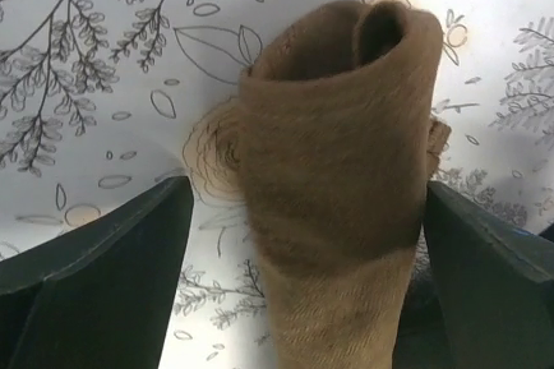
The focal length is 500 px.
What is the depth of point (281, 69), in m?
0.139
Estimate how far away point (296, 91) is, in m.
0.120
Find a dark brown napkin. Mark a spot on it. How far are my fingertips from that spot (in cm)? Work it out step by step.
Where the fingertips would meet: pixel (304, 191), depth ≈ 14.9 cm
Dark brown napkin: pixel (340, 144), depth ≈ 12.5 cm
Forward = object depth − fingertip depth = 12.5 − 14.9 = -2.4 cm
Right of the fingertips ≈ 0.9 cm
Down from the fingertips ≈ -1.5 cm
Total distance = √(forward² + right² + down²) = √((-2.4)² + 0.9² + (-1.5)²) = 3.0 cm
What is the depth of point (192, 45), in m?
0.132
